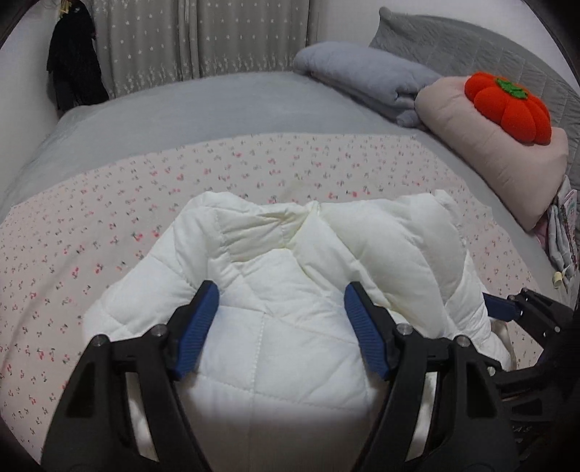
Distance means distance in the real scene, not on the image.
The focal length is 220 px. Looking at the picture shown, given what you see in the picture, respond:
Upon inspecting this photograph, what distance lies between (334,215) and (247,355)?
90 millimetres

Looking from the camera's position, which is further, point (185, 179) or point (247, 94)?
point (247, 94)

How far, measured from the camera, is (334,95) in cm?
75.0

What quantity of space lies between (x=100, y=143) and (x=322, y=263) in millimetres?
691

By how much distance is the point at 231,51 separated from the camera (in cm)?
134.2

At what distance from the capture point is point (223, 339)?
0.088 meters

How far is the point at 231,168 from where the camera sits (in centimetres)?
31.6

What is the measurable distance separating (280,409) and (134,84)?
6.919ft

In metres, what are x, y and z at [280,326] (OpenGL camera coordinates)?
(-0.001, -0.044, -0.097)

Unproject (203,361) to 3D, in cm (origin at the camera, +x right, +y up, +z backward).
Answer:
(-3.2, -5.3, -7.6)

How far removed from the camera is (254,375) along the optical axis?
0.246ft

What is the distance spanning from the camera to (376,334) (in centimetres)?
7.5

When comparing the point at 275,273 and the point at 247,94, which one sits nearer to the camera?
the point at 275,273

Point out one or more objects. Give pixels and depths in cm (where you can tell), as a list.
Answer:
- folded grey blanket (370, 79): 61.6 cm
- white quilted puffer jacket (276, 290): 11.3 cm
- floral bedspread (109, 218): 25.2 cm
- red pumpkin plush (511, 109)
- grey quilted pillow (472, 47)
- beige pillow (488, 145)

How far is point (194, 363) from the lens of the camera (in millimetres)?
70

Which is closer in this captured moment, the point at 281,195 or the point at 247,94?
the point at 281,195

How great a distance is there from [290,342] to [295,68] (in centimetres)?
130.4

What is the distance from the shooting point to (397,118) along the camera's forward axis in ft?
2.012
